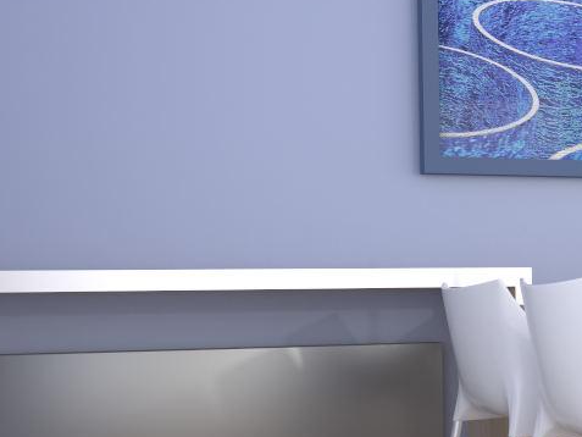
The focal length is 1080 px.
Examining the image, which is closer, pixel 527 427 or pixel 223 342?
pixel 527 427

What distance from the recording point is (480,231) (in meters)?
3.97

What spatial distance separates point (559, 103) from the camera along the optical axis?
157 inches

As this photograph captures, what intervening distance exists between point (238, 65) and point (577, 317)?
5.97ft

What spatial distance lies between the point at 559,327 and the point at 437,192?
5.07 ft

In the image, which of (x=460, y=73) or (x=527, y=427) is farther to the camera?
(x=460, y=73)

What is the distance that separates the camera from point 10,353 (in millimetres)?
3589

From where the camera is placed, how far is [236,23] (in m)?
3.83

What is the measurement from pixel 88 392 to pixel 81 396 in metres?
0.03

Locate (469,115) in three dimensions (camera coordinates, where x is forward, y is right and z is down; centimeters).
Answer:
(392, 65, -37)

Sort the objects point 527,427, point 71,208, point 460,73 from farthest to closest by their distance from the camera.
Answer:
point 460,73 > point 71,208 > point 527,427

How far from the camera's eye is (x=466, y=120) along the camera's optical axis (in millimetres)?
3915

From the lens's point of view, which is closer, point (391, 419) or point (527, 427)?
point (527, 427)

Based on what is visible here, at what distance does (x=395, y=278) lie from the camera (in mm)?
3403

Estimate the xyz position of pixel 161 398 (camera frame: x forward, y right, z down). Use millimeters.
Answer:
(3598, -425, 595)

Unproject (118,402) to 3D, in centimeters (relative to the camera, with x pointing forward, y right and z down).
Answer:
(357, -56, 60)

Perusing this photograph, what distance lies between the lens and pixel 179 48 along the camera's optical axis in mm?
3785

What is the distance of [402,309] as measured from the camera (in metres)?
3.88

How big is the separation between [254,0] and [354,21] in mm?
363

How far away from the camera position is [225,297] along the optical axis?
3749 mm

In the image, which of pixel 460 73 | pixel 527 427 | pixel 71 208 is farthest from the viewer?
pixel 460 73

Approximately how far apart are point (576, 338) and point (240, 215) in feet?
5.37

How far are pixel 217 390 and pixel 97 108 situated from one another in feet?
3.34
